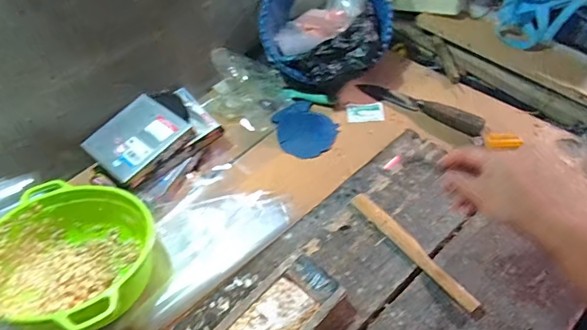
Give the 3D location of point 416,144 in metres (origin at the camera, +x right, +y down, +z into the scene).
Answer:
(0.201, -0.034, 0.678)

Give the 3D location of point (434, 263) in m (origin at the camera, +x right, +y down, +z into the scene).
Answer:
(0.184, 0.128, 0.535)

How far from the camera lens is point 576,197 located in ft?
2.05

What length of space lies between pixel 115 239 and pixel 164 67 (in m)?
0.30

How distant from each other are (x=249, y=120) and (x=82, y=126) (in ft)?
0.91

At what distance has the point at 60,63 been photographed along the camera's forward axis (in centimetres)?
63.3

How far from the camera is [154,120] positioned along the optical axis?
72.2 cm

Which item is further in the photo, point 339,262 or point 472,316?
point 339,262

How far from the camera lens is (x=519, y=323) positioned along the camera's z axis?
1.584 ft

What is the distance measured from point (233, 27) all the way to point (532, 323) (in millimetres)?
682

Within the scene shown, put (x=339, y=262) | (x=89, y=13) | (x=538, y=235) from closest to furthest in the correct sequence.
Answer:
(x=538, y=235)
(x=339, y=262)
(x=89, y=13)

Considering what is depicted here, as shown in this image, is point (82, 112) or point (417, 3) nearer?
point (82, 112)

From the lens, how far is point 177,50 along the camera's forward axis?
762mm

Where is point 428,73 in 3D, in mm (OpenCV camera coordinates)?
(270, -182, 834)

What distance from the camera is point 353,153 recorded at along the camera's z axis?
723mm

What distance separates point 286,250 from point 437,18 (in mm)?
577

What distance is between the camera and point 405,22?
93.3 centimetres

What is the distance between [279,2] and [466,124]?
16.47 inches

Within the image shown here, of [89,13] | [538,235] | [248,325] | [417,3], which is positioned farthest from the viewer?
[417,3]

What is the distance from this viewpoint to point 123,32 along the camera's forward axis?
2.234 feet

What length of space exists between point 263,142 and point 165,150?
17.2cm

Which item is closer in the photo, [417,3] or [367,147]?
[367,147]

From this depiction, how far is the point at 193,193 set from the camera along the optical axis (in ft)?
2.26
